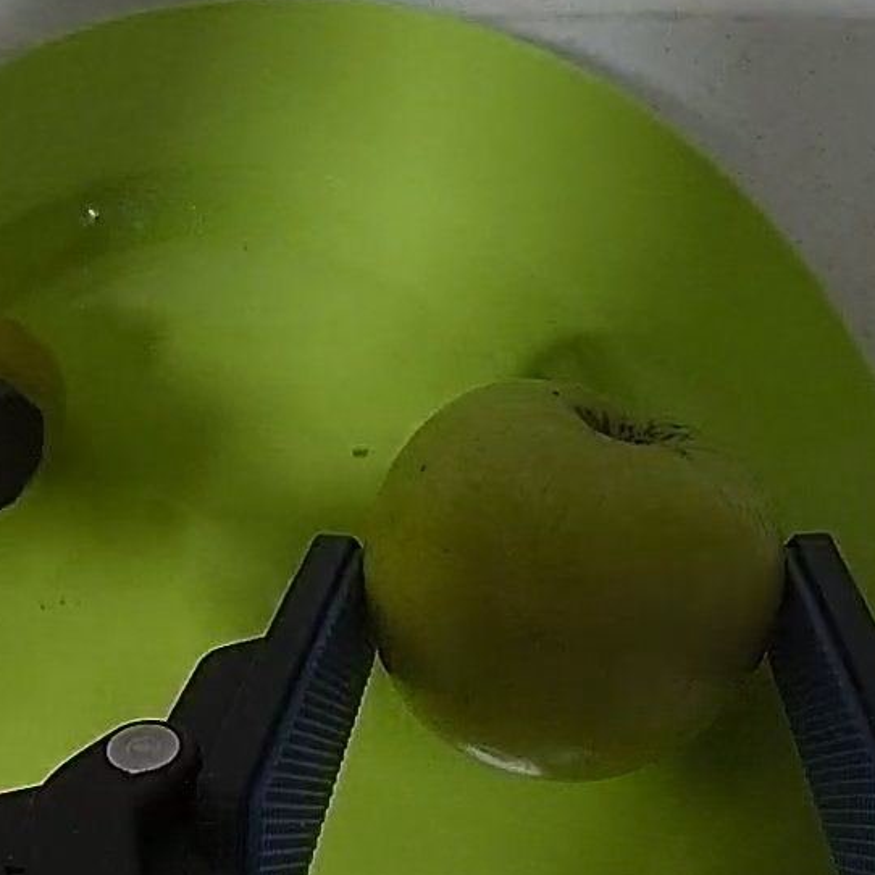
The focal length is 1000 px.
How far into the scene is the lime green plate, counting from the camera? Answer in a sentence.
The lime green plate lies at roughly 165 millimeters from the camera.

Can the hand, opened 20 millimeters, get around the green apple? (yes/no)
No

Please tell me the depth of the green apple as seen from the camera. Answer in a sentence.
The picture puts the green apple at a depth of 98 millimeters.

